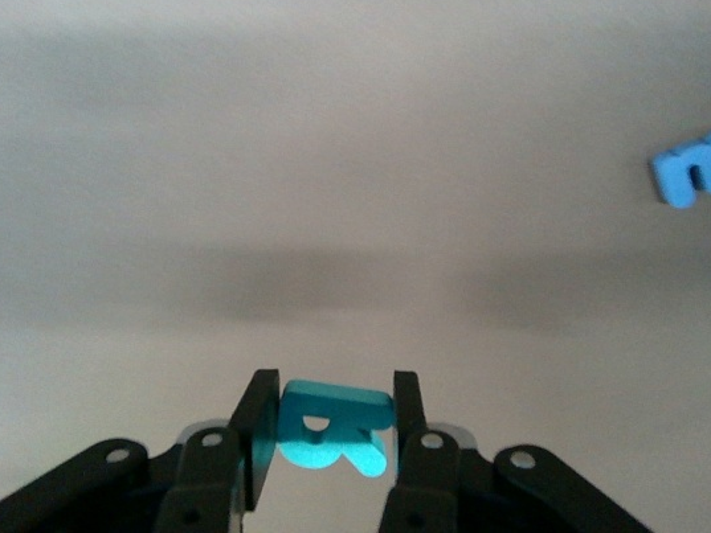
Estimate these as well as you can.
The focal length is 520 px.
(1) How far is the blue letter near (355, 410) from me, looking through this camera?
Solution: 14 centimeters.
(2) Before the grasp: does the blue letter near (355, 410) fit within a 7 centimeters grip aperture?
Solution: Yes.
